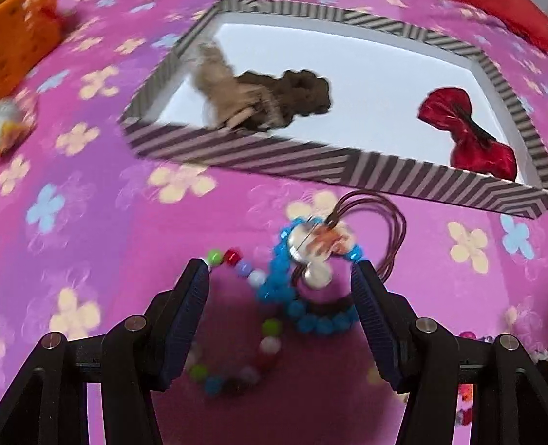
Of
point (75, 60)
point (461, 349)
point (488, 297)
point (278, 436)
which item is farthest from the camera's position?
point (75, 60)

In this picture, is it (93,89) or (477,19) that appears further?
(477,19)

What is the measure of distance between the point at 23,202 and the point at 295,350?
225 millimetres

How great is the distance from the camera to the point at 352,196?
18.7 cm

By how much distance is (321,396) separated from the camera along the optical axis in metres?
0.129

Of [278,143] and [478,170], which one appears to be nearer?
[278,143]

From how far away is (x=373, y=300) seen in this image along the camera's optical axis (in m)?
0.093

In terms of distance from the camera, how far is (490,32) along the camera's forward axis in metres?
0.404

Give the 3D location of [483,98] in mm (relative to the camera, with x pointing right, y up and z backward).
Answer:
(239, 136, -258)

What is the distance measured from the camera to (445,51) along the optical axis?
0.907ft

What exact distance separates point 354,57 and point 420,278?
23.3cm

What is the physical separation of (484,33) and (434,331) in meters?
0.626

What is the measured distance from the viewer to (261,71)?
0.819 ft

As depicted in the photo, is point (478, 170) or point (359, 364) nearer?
point (359, 364)

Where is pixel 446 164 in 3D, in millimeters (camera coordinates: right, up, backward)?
(135, 43, -204)

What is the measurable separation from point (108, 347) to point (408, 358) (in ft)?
0.262

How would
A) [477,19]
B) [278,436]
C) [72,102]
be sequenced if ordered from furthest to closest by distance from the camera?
1. [477,19]
2. [72,102]
3. [278,436]

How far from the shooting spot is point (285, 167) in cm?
18.2

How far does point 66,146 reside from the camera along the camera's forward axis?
0.205 metres

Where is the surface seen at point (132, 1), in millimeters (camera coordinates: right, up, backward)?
(-252, 378, -374)

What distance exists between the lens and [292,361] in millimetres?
139

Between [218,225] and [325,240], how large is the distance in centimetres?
6.3

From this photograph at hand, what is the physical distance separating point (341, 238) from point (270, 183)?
61 millimetres
